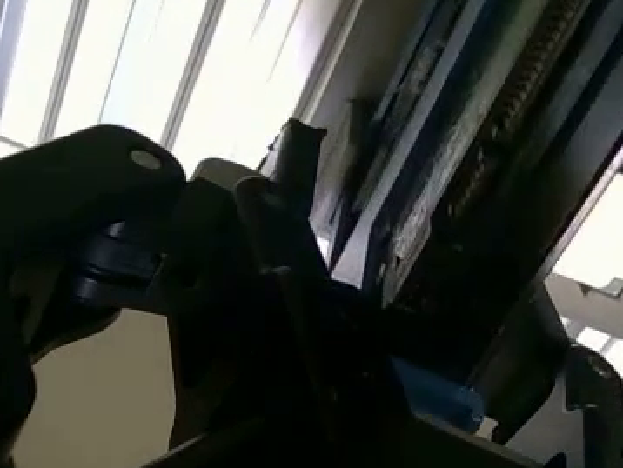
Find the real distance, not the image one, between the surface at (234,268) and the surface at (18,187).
3.1 cm

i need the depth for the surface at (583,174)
8.3 cm

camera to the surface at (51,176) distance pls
9.6 cm

